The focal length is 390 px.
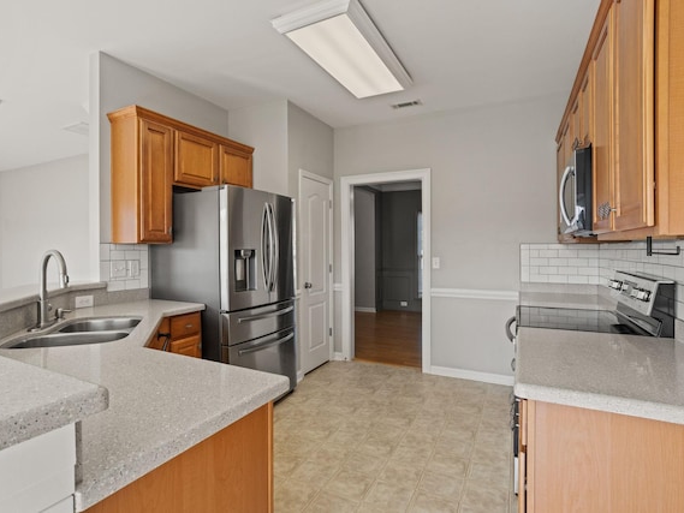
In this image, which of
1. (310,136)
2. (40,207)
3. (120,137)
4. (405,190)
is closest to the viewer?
(120,137)

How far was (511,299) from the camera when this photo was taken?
365cm

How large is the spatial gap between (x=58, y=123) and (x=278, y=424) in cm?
416

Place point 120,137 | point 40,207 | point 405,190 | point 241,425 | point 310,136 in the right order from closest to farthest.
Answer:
1. point 241,425
2. point 120,137
3. point 310,136
4. point 40,207
5. point 405,190

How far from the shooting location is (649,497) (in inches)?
42.4

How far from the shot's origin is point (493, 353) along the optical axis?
3.73m

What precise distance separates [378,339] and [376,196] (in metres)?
3.28

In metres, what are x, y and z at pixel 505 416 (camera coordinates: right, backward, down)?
(1.20, -2.95, 1.18)

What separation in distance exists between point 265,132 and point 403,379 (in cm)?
267

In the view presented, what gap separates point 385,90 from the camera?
3232 mm

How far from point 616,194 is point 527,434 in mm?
828

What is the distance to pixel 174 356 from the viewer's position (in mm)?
1297

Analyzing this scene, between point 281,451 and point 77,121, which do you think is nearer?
point 281,451

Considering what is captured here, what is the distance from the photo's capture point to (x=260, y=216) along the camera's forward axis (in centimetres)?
295

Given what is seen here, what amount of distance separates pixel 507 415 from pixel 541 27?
8.68 feet

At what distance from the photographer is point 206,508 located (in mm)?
819

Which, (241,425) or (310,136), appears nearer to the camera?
(241,425)

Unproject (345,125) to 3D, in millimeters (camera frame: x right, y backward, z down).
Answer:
(36, -4316, -1433)

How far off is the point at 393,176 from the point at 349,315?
1.57 m

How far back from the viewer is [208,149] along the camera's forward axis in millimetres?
3198

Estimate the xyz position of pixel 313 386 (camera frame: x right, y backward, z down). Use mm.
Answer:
(-263, -3558, 1173)

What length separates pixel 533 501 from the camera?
46.7 inches

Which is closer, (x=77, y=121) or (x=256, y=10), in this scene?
(x=256, y=10)
